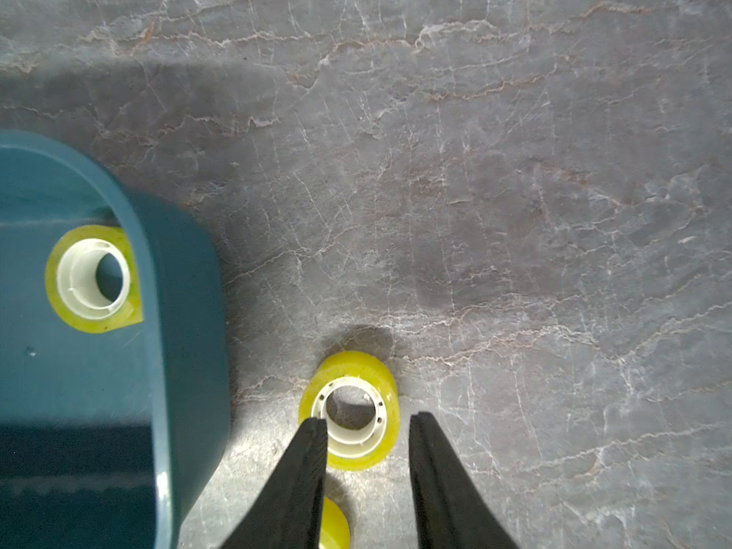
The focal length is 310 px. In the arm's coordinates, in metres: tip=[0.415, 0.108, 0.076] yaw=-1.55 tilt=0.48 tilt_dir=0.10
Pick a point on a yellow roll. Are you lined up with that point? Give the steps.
Yellow roll: at (334, 524)
Going straight down, the gripper lands at: (374, 384)
Error right in the picture ≈ -0.019 m
Error up in the picture ≈ -0.069 m
Picture right, in the arm's axes = (cos(yaw), sin(yaw)) = (cos(-1.55), sin(-1.55)) = (0.021, -1.000)
Picture up, in the arm's axes = (-sin(yaw), cos(yaw)) = (1.000, 0.021)
Move = error right × picture right + error up × picture up = -0.019 × (0.021, -1.000) + (-0.069) × (1.000, 0.021) = (-0.069, 0.018) m
Target = tip + move = (0.415, 0.108) + (-0.069, 0.018) = (0.346, 0.126) m
Length of the move = √((-0.069)² + 0.018²) = 0.071 m
Lined up (within 0.02 m)? 0.071 ≥ 0.02, so no
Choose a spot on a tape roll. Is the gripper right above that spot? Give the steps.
Tape roll: at (96, 315)
Going straight down, the gripper lands at: (374, 384)
Error right in the picture ≈ -0.133 m
Error up in the picture ≈ 0.028 m
Picture right, in the arm's axes = (cos(yaw), sin(yaw)) = (cos(-1.55), sin(-1.55)) = (0.021, -1.000)
Picture up, in the arm's axes = (-sin(yaw), cos(yaw)) = (1.000, 0.021)
Move = error right × picture right + error up × picture up = -0.133 × (0.021, -1.000) + 0.028 × (1.000, 0.021) = (0.025, 0.134) m
Target = tip + move = (0.415, 0.108) + (0.025, 0.134) = (0.440, 0.242) m
Length of the move = √(0.025² + 0.134²) = 0.136 m
Lined up (within 0.02 m)? 0.136 ≥ 0.02, so no
